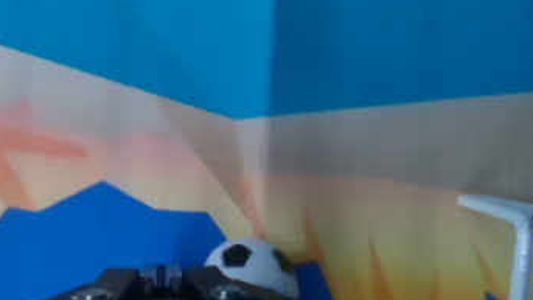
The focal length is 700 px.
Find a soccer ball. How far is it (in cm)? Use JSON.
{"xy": [247, 258], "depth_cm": 26.0}
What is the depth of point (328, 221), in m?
0.274
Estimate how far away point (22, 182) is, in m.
0.280
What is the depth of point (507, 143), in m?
0.274
